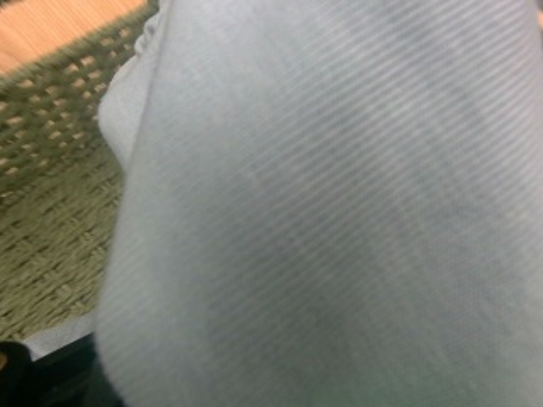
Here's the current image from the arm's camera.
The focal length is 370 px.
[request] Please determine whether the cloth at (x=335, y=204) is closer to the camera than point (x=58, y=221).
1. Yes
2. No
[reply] 1. Yes
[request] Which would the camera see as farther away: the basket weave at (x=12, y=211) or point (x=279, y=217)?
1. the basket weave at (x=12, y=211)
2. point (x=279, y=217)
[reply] 1. the basket weave at (x=12, y=211)
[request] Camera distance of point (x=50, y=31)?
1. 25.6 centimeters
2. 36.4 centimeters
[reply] 1. 25.6 centimeters
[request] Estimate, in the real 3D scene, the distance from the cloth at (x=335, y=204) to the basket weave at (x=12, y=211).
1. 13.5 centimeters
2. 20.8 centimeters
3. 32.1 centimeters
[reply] 2. 20.8 centimeters
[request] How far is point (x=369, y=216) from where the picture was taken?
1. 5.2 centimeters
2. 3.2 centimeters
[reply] 1. 5.2 centimeters
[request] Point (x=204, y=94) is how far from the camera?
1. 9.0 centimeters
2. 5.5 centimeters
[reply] 2. 5.5 centimeters
